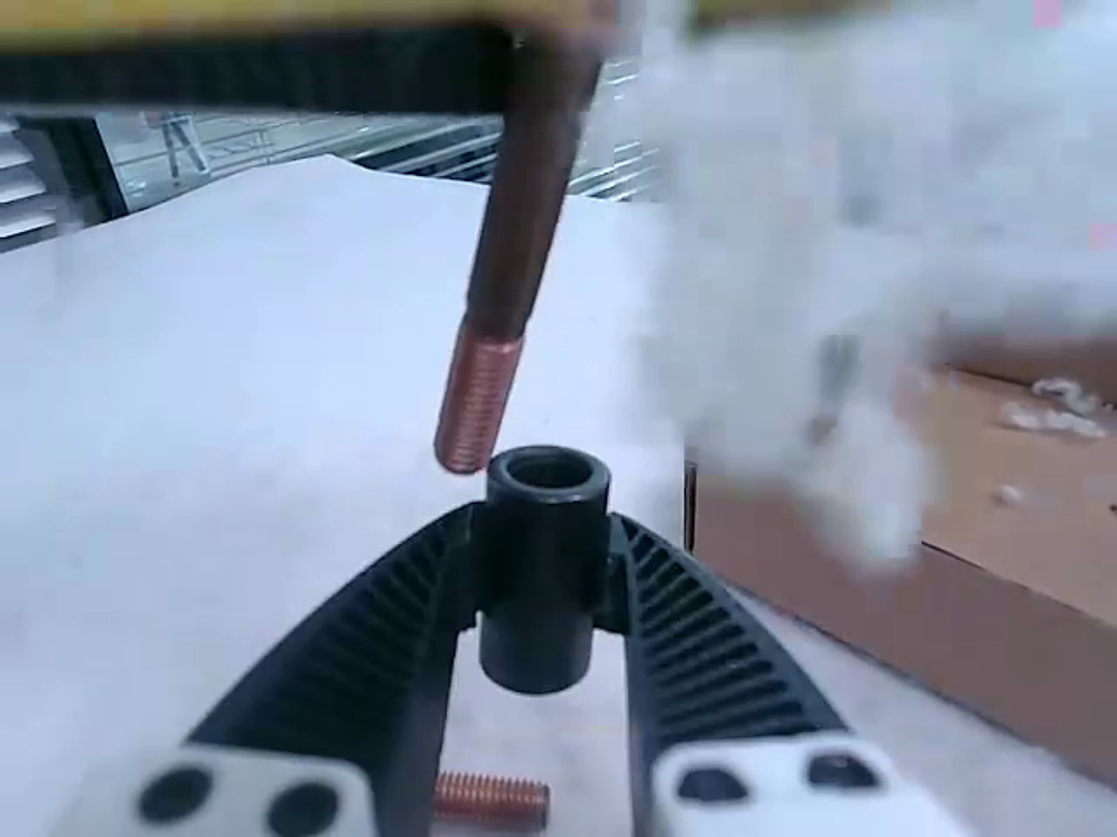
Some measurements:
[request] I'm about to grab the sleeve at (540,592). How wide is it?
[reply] Approx. 2.0 cm.
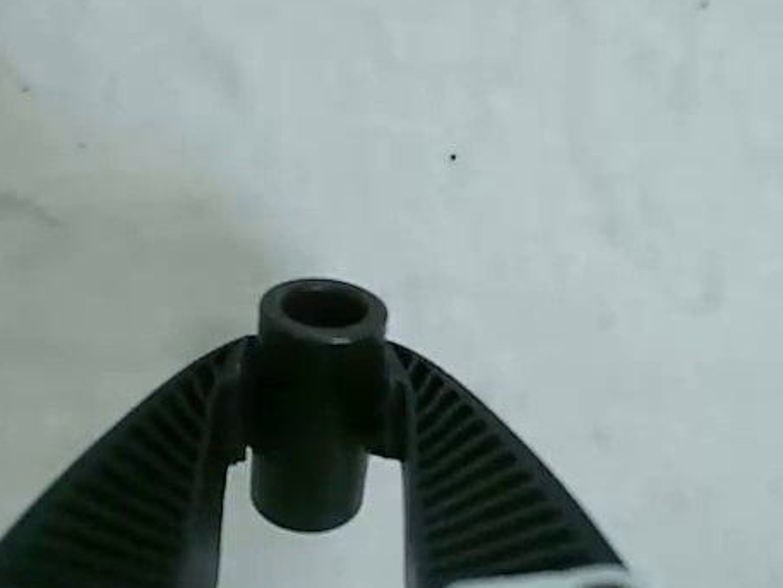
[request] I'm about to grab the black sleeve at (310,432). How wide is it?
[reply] Approx. 2.3 cm.
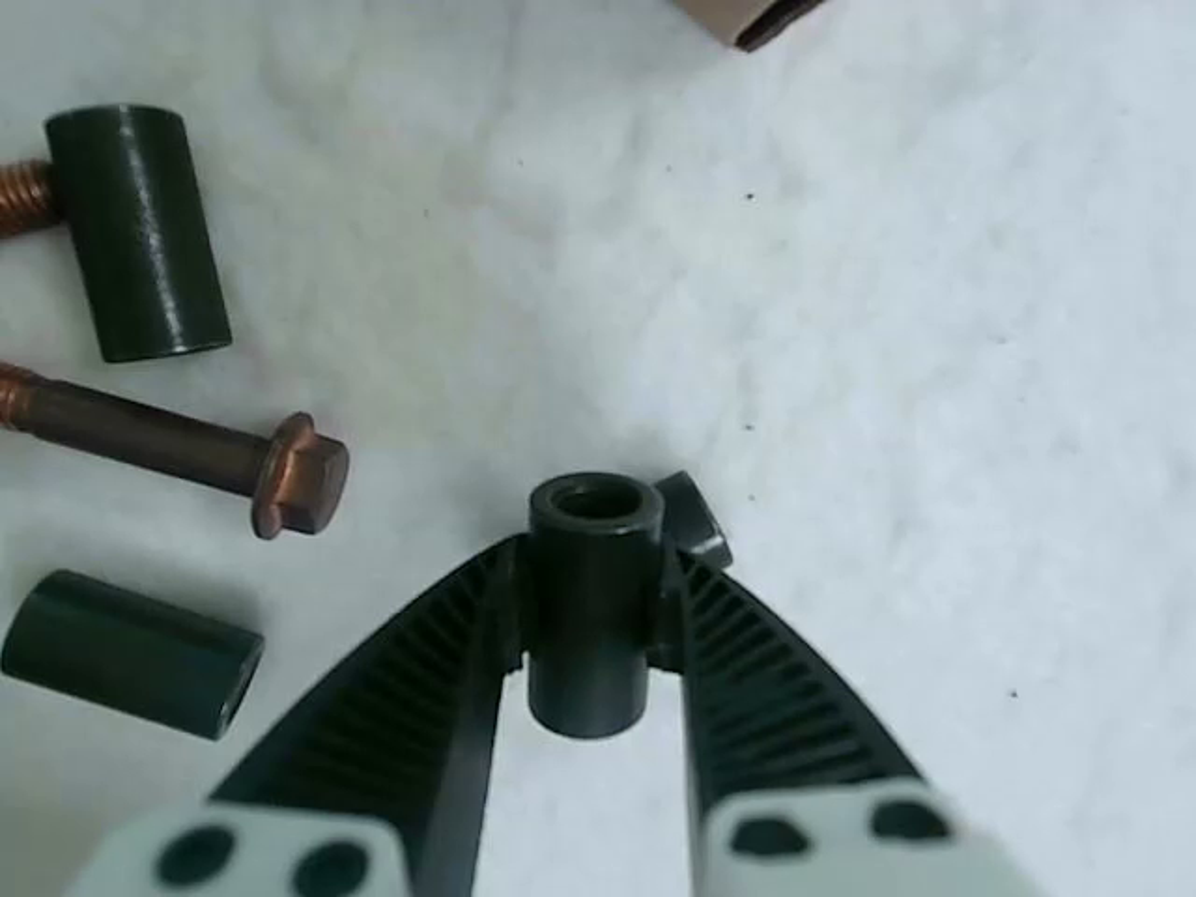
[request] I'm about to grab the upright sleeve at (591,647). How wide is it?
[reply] Approx. 1.8 cm.
